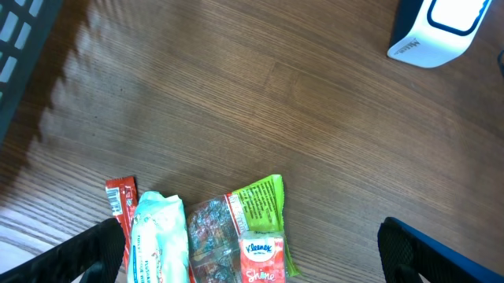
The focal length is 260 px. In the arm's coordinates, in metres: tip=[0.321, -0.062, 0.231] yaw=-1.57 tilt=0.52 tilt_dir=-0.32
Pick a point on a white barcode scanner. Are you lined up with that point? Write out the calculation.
White barcode scanner: pixel (436, 27)
Where the gripper would land: (218, 172)
Error right in the image ≈ 0.268 m
Error up in the image ≈ 0.191 m
Image right, in the arm's axes = (cos(yaw), sin(yaw)) = (cos(-1.57), sin(-1.57)) = (0.001, -1.000)
Image up, in the arm's axes = (-sin(yaw), cos(yaw)) = (1.000, 0.001)
Move = error right * image right + error up * image up = 0.268 * (0.001, -1.000) + 0.191 * (1.000, 0.001) = (0.191, -0.268) m
Goal = tip + move = (0.321, -0.062) + (0.191, -0.268) = (0.512, -0.330) m
Distance to move = sqrt(0.191^2 + (-0.268)^2) = 0.329 m
Lined up (within 0.02 m)? 0.329 >= 0.02, so no
